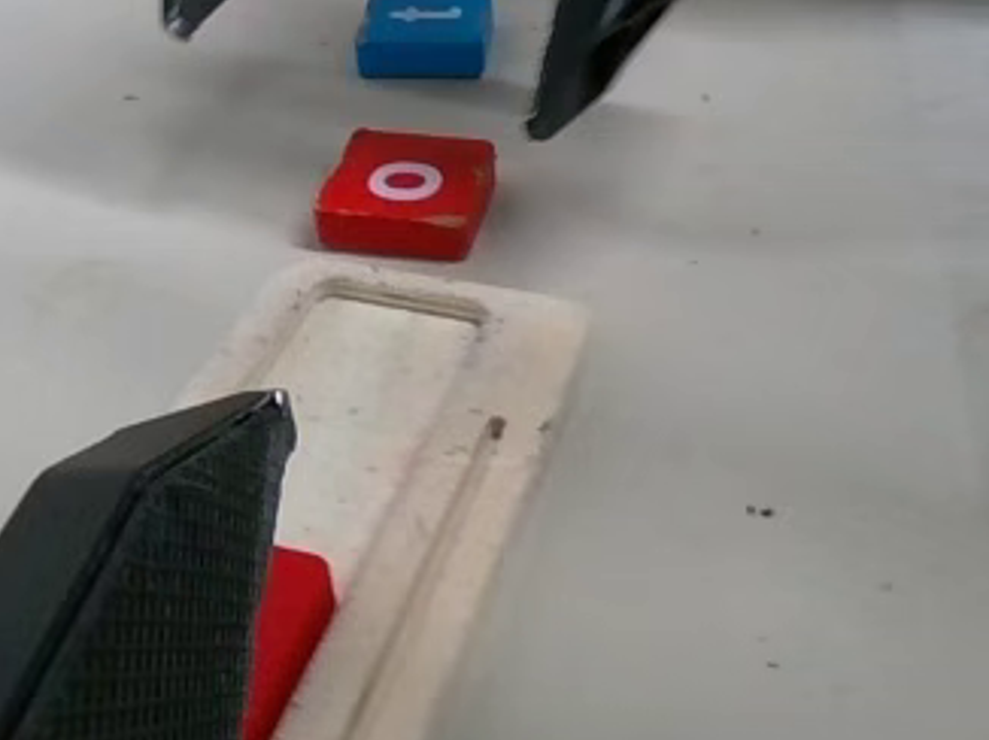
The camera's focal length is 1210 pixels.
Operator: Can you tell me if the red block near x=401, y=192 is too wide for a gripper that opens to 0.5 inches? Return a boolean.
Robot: true
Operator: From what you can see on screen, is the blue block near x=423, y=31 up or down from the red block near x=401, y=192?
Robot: up
